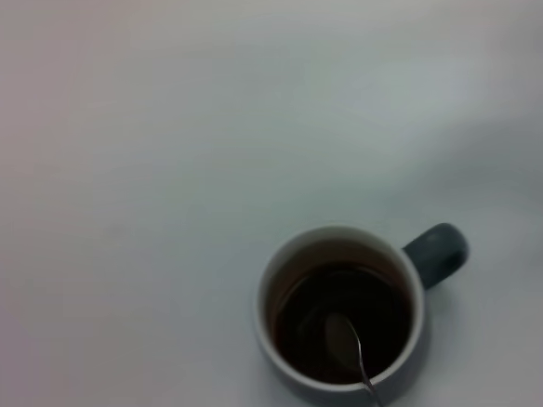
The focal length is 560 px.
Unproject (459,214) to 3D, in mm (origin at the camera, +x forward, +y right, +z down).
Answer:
(354, 117, 7)

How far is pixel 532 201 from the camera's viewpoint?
0.349 meters

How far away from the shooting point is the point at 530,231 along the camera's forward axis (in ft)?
1.123

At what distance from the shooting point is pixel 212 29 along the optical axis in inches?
17.52

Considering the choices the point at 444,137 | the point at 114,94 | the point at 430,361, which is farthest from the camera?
the point at 114,94

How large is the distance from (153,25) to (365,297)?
0.283 m

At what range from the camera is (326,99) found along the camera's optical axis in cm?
40.3

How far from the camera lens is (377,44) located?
1.357 ft

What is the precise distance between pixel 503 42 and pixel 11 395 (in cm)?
40.3

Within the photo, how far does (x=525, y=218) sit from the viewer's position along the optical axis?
0.346 m

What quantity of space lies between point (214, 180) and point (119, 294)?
99mm

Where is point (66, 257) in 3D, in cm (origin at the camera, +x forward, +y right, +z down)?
(39.3, -14.2, 3.8)

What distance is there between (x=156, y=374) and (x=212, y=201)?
0.118 m

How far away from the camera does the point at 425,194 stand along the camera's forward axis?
364 mm

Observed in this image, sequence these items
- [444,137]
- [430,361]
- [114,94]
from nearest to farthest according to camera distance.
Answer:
1. [430,361]
2. [444,137]
3. [114,94]

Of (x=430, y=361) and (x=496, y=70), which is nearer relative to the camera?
(x=430, y=361)

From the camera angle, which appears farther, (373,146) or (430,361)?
(373,146)

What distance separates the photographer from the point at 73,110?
1.444 feet

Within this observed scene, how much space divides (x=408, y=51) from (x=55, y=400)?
1.091 ft

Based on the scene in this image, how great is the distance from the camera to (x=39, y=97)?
1.477 feet

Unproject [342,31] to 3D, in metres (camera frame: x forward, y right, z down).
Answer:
(0.423, 0.053, -0.128)

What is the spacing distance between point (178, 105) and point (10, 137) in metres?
0.135
